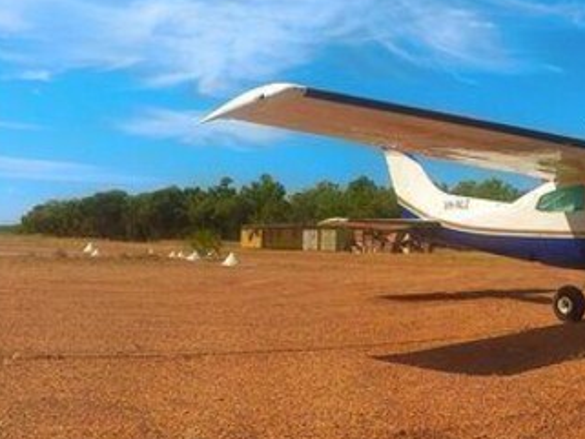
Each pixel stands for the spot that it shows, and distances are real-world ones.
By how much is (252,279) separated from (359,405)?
641 inches

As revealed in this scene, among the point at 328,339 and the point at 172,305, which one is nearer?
the point at 328,339

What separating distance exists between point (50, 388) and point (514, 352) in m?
4.81

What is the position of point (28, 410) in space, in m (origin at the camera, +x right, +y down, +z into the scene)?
(-1.80, 1.34, 6.14)

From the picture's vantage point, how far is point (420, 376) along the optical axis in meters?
7.30

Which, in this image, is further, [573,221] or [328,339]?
[573,221]

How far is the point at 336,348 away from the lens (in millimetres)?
9101

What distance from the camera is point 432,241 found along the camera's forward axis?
1741cm

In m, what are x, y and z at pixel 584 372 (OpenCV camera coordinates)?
(2.78, 1.48, 7.19)

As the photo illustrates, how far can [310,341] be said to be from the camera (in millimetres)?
9787

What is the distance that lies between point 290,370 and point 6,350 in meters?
3.18

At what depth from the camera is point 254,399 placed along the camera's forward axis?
6344 millimetres

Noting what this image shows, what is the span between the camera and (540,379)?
6955 mm

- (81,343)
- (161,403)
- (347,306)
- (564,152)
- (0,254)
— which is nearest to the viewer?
(161,403)

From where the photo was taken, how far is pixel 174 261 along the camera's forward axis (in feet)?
109

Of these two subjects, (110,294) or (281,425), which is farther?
(110,294)

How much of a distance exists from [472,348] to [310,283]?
39.8 ft

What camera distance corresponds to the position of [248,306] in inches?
563

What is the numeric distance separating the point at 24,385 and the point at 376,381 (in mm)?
2902

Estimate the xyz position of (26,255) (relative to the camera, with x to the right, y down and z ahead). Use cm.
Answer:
(-1024, 137, 3414)

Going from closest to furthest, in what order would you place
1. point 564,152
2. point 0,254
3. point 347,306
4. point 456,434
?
point 456,434 → point 564,152 → point 347,306 → point 0,254

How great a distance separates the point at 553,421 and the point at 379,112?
5.35m

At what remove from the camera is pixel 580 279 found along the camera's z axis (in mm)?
22420
